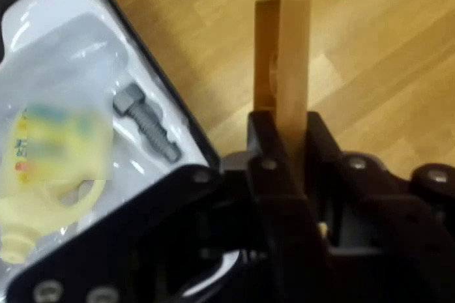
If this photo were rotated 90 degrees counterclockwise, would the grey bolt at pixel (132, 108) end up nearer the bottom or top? Bottom
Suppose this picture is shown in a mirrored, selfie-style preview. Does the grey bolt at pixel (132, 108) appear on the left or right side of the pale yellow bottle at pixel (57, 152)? Left
